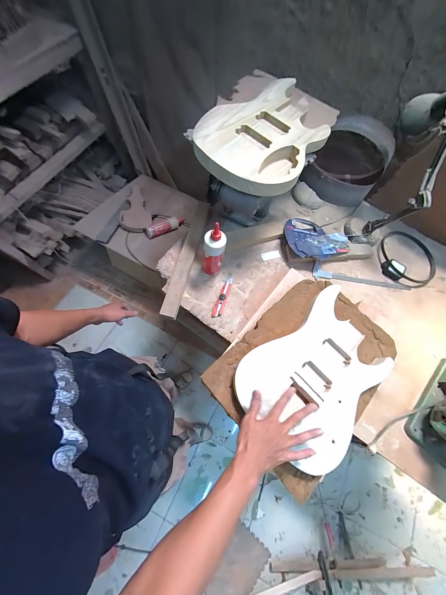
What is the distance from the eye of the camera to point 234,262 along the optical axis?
83.0cm

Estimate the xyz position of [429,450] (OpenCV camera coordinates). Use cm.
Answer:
(59.9, 44.2, 63.7)

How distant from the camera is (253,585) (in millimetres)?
1000

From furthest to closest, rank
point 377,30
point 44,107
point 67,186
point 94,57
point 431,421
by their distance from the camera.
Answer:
point 67,186 > point 44,107 > point 94,57 > point 377,30 > point 431,421

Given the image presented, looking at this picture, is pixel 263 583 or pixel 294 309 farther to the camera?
pixel 263 583

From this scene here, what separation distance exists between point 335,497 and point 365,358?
1.034 m

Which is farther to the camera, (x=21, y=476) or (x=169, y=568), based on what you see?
(x=169, y=568)

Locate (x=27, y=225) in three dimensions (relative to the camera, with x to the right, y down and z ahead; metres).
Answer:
(-0.989, -0.364, 1.113)

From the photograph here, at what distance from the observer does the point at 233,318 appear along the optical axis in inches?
29.66

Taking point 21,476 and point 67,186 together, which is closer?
point 21,476

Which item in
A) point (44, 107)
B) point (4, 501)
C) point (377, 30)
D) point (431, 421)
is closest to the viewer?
point (4, 501)

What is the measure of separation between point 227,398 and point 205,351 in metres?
0.851

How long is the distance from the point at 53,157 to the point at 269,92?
1.112 meters

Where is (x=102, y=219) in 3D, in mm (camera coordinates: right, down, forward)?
(-680, -442, 1240)

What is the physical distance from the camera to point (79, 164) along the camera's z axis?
1.378 metres

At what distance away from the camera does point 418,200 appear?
665 mm

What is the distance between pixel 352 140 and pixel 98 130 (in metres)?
1.253

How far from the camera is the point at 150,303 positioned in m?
1.423

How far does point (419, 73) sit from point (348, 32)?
0.268 meters

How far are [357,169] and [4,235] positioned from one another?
170.7 centimetres

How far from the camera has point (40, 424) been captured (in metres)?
0.202

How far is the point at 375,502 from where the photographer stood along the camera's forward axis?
1147mm

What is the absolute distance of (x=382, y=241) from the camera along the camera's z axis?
0.908 meters
